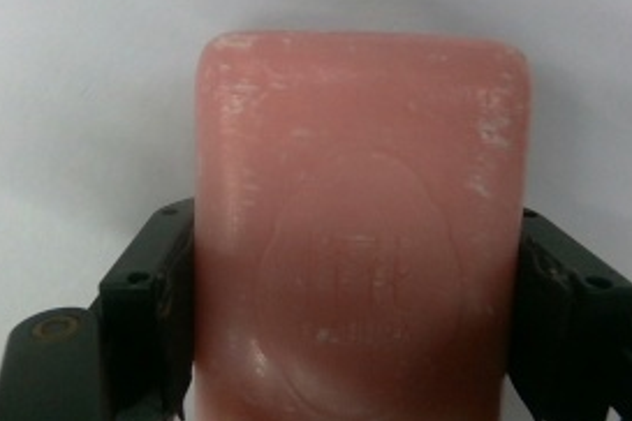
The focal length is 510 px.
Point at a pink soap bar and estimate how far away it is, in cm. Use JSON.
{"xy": [362, 133], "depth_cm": 6.6}
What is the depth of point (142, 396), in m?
0.067
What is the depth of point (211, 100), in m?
0.067
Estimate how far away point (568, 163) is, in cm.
11.1
